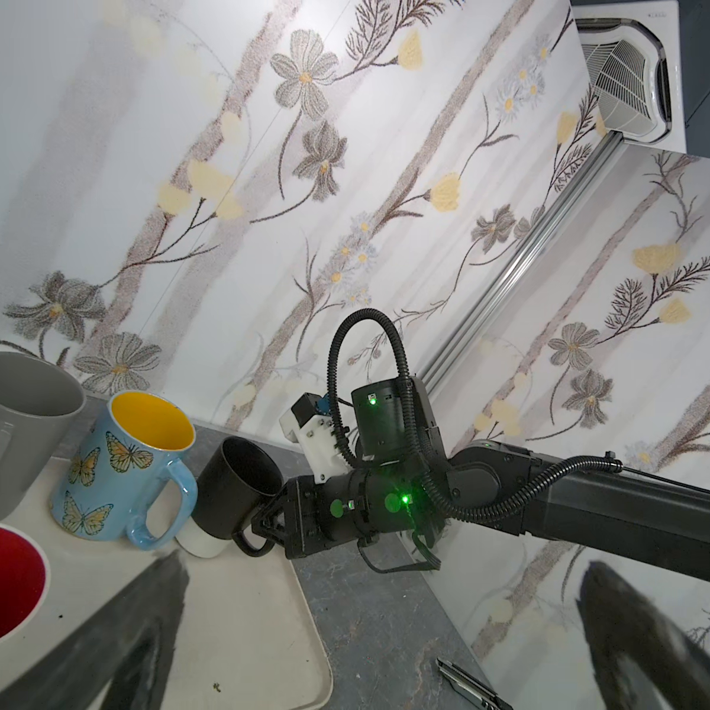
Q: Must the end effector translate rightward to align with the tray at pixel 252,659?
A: No.
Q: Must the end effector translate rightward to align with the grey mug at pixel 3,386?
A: No.
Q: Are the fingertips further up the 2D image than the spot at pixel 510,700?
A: Yes.
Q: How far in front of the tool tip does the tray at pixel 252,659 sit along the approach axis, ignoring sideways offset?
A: Something like 6.4 inches.
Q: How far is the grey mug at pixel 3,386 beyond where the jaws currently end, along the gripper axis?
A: Close to 8.9 inches.
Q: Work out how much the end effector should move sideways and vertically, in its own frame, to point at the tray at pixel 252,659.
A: In gripper coordinates, pointing the fingers straight at the tray at pixel 252,659 calls for a shift of 4.9 inches left and 13.4 inches down.
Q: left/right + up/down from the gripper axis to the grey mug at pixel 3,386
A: The gripper should go 12.3 inches left and 3.4 inches down.
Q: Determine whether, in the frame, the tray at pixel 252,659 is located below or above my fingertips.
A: In the frame, the tray at pixel 252,659 is below the fingertips.
